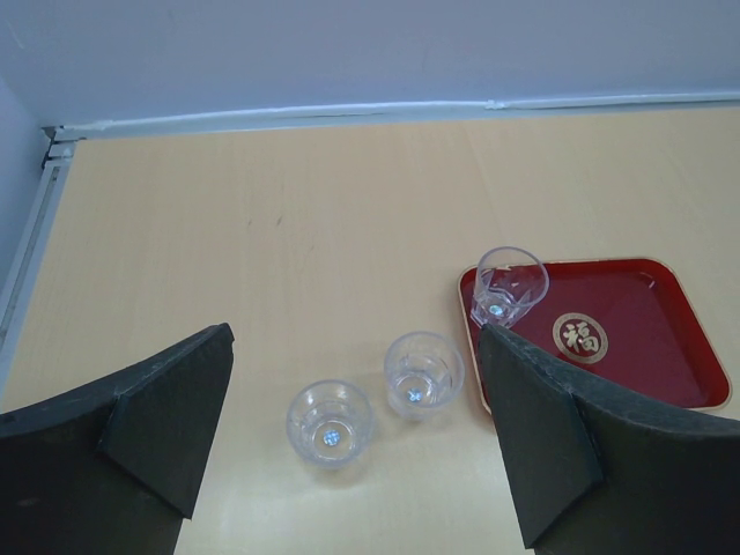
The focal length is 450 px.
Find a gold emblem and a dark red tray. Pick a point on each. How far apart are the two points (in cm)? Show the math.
Gold emblem: pixel (579, 335), depth ≈ 45.1 cm
Dark red tray: pixel (618, 318), depth ≈ 46.4 cm
Gap in the image plane ≈ 4.8 cm
Depth gap = 46.4 - 45.1 = 1.3 cm
Straight-line distance = sqrt(gap in the image plane^2 + depth gap^2) = sqrt(4.8^2 + 1.3^2) = 5.0 cm
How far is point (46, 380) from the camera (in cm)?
40.5
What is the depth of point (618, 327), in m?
0.46
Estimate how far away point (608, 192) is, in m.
0.56
